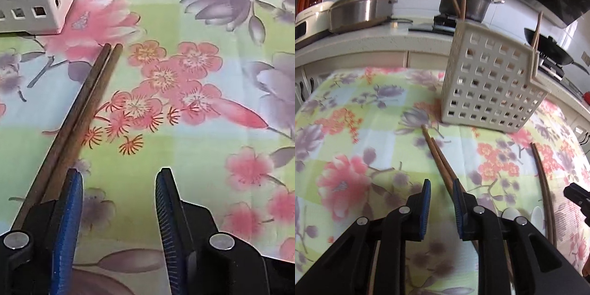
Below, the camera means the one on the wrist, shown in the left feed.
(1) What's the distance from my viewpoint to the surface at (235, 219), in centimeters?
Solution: About 14.6 cm.
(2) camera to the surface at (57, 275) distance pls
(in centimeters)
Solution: Looks like 7.5 cm.
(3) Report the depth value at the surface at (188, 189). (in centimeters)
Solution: The camera is 15.6 cm from the surface at (188, 189).
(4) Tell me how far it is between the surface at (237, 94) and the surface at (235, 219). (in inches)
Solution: It comes to 2.9 in.
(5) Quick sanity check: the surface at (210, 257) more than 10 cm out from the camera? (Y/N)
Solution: N
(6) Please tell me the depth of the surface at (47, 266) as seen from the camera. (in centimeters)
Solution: About 7.6 cm.
